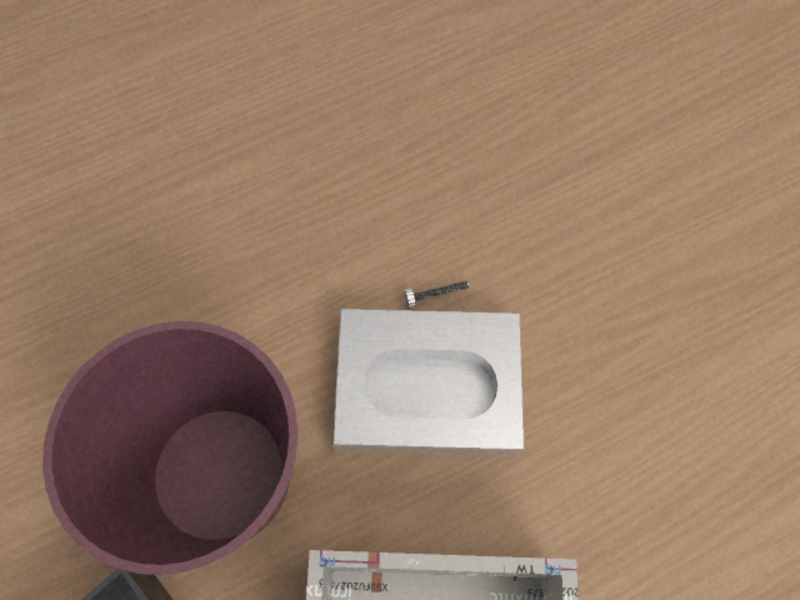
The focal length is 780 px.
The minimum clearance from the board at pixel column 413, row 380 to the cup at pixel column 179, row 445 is 1.7 cm.
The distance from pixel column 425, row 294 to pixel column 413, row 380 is 4.1 cm.
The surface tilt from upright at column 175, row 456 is 90 degrees.
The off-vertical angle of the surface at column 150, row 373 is 10 degrees.
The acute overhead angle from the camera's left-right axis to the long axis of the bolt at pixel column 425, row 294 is 14 degrees.
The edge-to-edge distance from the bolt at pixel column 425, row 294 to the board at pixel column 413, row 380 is 0.6 cm.
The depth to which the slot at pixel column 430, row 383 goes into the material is 1.4 cm.
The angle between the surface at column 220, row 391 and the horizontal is 80 degrees.
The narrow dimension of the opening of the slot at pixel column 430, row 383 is 3.0 cm.
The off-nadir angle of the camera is 21 degrees.
